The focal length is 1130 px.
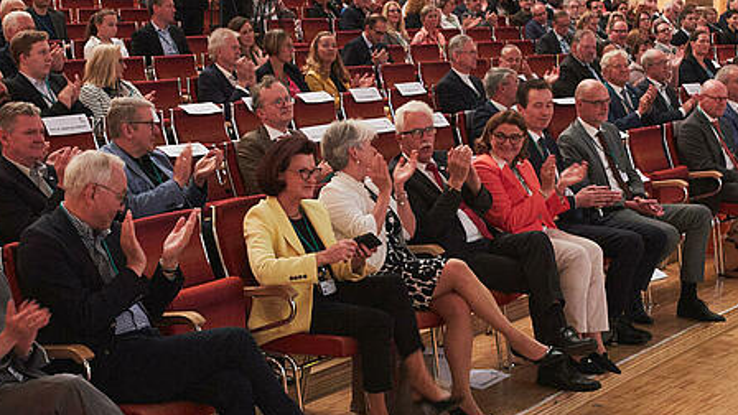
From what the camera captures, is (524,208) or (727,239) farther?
(727,239)

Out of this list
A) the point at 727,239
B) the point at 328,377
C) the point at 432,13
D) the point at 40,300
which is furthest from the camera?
the point at 432,13

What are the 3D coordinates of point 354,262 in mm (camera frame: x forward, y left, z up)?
(3383, 42, -166)

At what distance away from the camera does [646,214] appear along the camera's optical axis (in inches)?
190

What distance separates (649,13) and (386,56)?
4.38 metres

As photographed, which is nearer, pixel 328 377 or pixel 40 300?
pixel 40 300

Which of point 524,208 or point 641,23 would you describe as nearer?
point 524,208

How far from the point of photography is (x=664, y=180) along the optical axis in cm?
519

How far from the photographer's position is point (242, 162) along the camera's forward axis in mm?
4258

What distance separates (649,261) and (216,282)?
6.43ft

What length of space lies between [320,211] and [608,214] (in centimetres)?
162

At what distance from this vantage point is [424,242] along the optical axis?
13.0 ft

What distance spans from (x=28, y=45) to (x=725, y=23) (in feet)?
26.3

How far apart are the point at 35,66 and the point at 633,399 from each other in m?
2.85

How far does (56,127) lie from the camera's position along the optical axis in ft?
14.5

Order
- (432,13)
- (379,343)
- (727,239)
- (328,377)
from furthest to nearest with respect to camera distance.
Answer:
(432,13), (727,239), (328,377), (379,343)

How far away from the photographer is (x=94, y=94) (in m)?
5.04

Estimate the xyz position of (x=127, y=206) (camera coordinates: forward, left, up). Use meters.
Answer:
(3.63, 0.77, 0.00)

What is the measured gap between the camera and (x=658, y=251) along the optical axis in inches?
176

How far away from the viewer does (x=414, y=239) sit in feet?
13.1

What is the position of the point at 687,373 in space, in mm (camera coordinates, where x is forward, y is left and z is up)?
(4174, -1203, -624)

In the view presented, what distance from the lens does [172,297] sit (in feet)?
9.82

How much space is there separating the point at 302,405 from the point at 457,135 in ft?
6.81
